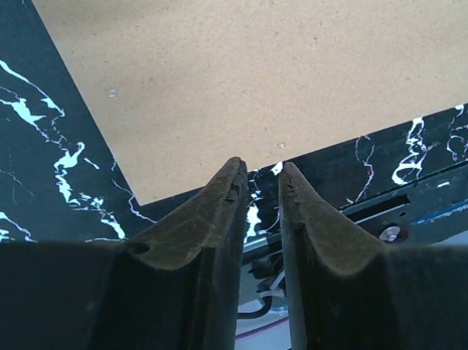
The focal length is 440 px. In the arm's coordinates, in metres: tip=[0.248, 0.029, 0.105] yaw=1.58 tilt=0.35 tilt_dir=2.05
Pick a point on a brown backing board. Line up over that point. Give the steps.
Brown backing board: at (292, 7)
Going straight down, the gripper lands at: (208, 39)
Error right in the image ≈ 0.042 m
Error up in the image ≈ 0.011 m
Image right, in the arm's axes = (cos(yaw), sin(yaw)) = (cos(1.58), sin(1.58)) = (-0.009, 1.000)
Image up, in the arm's axes = (-sin(yaw), cos(yaw)) = (-1.000, -0.009)
Move = error right * image right + error up * image up = 0.042 * (-0.009, 1.000) + 0.011 * (-1.000, -0.009) = (-0.011, 0.042) m
Goal = tip + move = (0.248, 0.029) + (-0.011, 0.042) = (0.237, 0.071) m
Distance to move = sqrt((-0.011)^2 + 0.042^2) = 0.043 m
Lined up already (within 0.02 m)? 0.043 >= 0.02, so no
